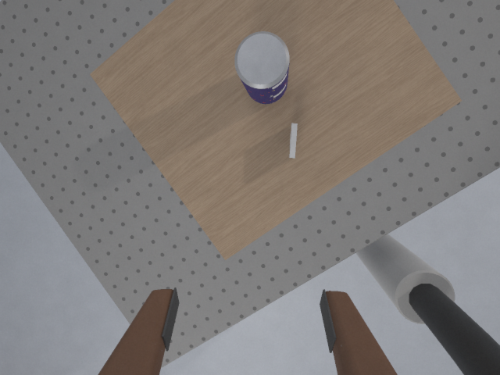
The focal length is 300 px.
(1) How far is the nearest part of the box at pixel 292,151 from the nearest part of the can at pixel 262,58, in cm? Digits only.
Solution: 4
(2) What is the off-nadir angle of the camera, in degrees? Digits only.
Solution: 9
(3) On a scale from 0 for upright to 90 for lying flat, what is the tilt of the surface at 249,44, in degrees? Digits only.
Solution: 90
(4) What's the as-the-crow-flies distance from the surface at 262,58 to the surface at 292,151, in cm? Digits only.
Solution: 14
